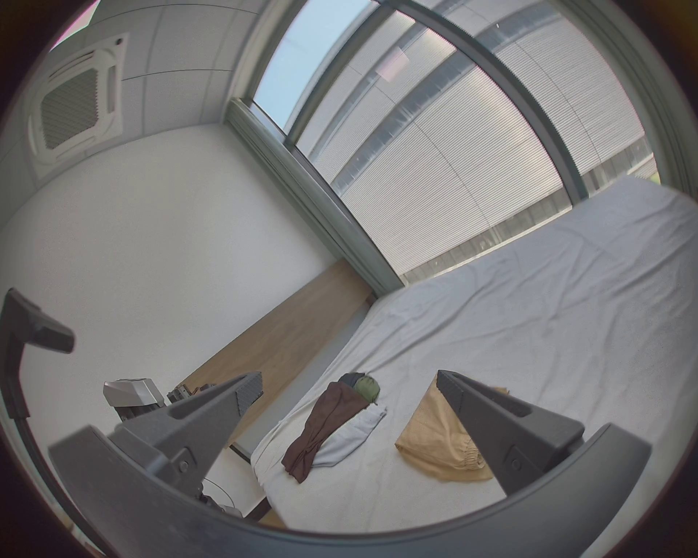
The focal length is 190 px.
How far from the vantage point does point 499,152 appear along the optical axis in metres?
0.755

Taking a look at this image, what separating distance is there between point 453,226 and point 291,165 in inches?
52.05

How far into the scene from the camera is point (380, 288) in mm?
1572

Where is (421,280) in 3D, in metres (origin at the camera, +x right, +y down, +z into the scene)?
(0.534, 0.012, 1.311)

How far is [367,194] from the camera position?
1.377m

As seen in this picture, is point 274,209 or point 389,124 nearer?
point 389,124

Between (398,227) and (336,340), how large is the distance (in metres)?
0.932

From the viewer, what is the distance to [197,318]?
0.864 metres

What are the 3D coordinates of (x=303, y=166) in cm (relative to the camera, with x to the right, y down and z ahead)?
(-38.3, -96.9, 144.6)

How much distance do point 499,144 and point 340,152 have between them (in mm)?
1104

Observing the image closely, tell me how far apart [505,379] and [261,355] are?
1.084m

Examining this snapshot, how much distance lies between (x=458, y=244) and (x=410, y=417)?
1.104 meters

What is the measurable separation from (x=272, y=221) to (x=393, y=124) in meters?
1.134

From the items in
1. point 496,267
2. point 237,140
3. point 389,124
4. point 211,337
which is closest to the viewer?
point 496,267

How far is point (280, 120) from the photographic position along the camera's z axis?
55.52 inches

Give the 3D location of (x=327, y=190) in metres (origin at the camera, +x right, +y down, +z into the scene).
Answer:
(-0.171, -0.747, 1.488)

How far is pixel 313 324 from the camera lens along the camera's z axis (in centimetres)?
121.9

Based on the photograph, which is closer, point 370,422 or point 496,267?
point 370,422

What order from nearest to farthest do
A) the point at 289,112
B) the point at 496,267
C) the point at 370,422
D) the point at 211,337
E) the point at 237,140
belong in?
the point at 370,422 → the point at 496,267 → the point at 211,337 → the point at 289,112 → the point at 237,140

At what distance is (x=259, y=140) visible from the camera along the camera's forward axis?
1.373 metres

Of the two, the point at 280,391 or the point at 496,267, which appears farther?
the point at 280,391

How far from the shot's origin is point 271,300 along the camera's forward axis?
1172mm

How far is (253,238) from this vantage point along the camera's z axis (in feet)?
4.149
